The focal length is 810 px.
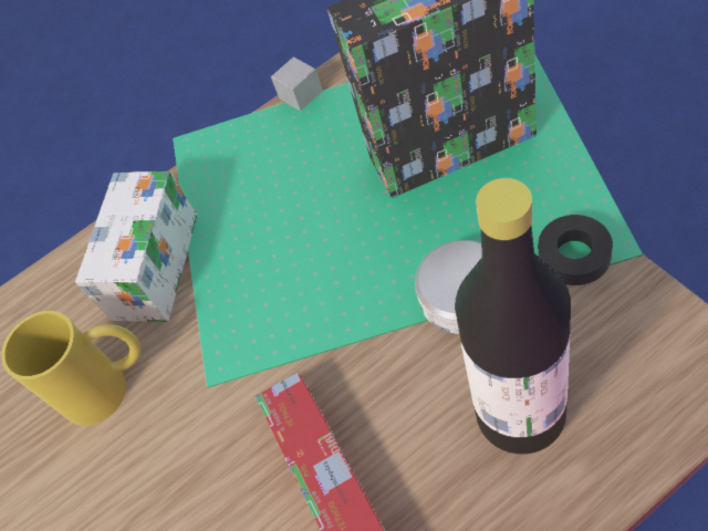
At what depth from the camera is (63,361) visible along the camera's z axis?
68.9 centimetres

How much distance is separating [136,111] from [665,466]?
1974 mm

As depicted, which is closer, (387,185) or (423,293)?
(423,293)

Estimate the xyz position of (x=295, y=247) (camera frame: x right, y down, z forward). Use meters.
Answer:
(-0.059, -0.019, 0.831)

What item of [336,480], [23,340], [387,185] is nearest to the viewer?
[336,480]

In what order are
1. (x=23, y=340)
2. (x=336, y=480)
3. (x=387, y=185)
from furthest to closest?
1. (x=387, y=185)
2. (x=23, y=340)
3. (x=336, y=480)

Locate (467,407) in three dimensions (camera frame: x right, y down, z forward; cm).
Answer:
(9.8, 12.3, 70.5)

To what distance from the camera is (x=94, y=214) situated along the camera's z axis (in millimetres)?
2133

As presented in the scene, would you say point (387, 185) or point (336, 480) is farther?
point (387, 185)

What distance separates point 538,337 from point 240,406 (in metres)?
0.334

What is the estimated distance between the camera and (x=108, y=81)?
2410mm

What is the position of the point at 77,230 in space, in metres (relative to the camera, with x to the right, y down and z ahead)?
(-0.717, -0.091, 2.113)

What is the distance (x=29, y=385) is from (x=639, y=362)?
523 mm

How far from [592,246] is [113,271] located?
0.446 m

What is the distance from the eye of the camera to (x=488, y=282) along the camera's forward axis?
1.632 feet

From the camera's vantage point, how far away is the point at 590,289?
742mm

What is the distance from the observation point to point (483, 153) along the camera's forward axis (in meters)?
0.836

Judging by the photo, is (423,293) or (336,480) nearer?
(336,480)

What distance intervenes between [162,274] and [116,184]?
0.107 metres

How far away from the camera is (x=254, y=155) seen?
35.89 inches

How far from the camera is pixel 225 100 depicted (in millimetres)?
2266

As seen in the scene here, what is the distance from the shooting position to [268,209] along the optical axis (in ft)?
2.839

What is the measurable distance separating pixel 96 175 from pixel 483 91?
1.662 meters
